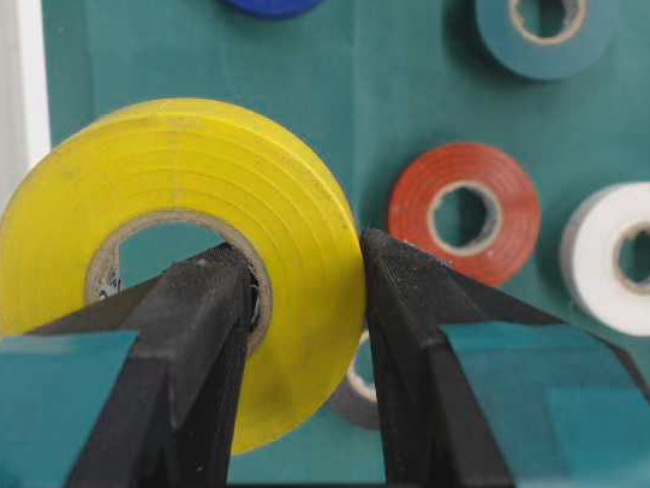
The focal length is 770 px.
Is it the case that pixel (x=107, y=444) is closer to the camera than pixel (x=631, y=334)? Write 1 for yes and 0 for no.
Answer:
1
Work out how far pixel (x=145, y=427) is from the camera's viewpoint. Use centimetres. Number only.
Answer:
8.3
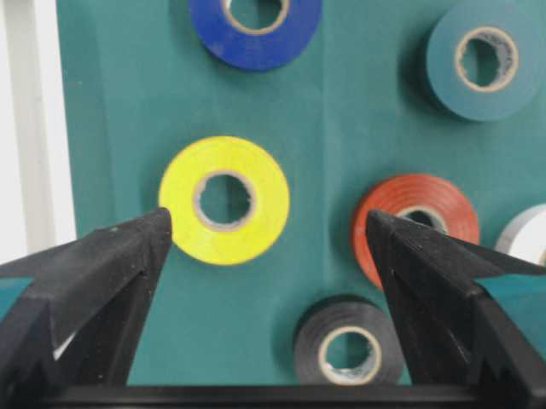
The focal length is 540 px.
Is it the case that pixel (x=75, y=206) is closer to the camera than pixel (x=34, y=294)? Write 1 for yes and 0 for no.
Answer:
0
Work out how far pixel (x=192, y=99) is from the camera's viewpoint. Use centimetres. Number only.
Answer:
32.6
